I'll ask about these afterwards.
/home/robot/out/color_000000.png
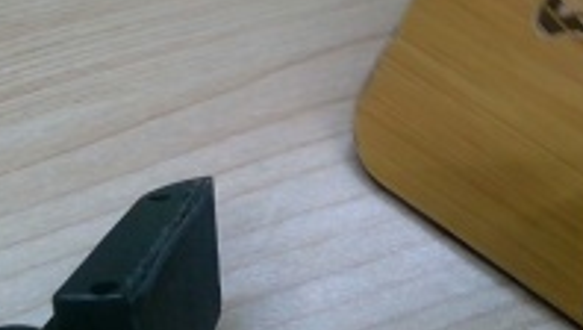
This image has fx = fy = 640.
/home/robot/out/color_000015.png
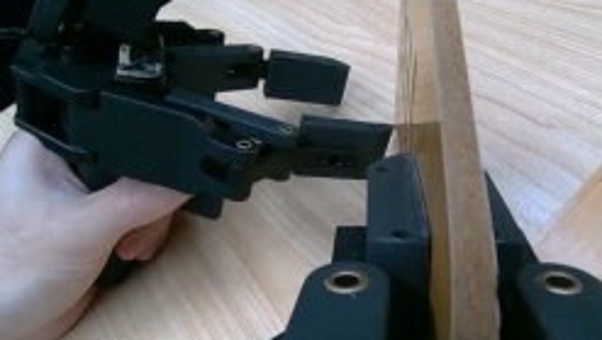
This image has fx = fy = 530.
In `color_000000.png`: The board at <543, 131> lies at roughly 11.0 cm from the camera.
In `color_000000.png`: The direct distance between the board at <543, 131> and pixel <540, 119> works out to 0.2 cm.
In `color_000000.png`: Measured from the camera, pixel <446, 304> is 11.2 cm away.
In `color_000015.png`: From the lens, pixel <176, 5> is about 44.7 cm away.
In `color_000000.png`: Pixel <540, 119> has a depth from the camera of 11.1 cm.
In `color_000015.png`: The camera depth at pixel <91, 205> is 21.1 cm.
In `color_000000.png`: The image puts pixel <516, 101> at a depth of 11.3 cm.
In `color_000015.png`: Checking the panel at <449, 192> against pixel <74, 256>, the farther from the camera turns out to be pixel <74, 256>.
